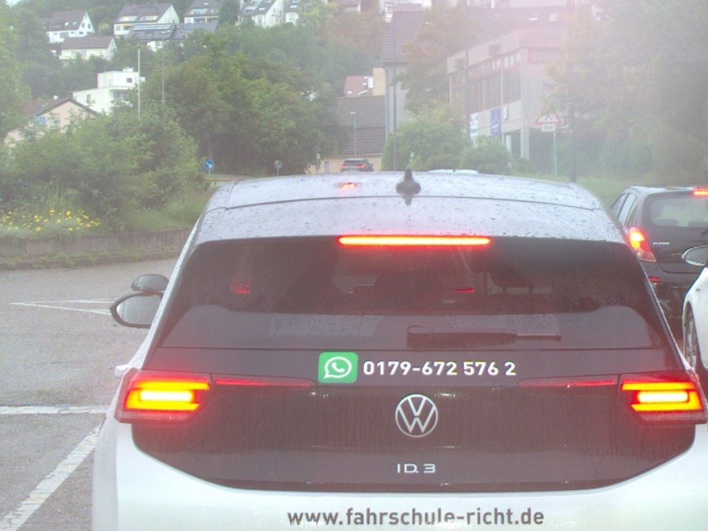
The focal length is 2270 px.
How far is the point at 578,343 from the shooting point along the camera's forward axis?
579 centimetres

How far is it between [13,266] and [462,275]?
2944 cm

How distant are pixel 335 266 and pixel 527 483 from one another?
74 cm

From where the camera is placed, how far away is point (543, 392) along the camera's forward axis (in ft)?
18.6

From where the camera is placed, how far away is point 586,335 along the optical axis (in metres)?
5.93

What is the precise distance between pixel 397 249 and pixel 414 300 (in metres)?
0.14

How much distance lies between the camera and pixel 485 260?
19.5ft

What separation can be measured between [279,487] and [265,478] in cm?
13

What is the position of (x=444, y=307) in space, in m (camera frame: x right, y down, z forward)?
(0.23, 0.11, 5.78)

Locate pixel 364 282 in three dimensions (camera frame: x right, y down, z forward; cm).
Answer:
(3, 4, 583)

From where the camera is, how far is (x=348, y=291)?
5.82m

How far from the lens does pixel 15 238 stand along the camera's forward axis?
118ft

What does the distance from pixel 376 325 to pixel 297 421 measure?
0.32 metres

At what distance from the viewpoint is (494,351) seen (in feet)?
18.9

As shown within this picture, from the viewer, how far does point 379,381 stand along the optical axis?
5801 mm

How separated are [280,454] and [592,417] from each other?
804 mm

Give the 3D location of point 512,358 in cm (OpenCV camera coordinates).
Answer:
(40, 24, 578)

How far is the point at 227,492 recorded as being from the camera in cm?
592
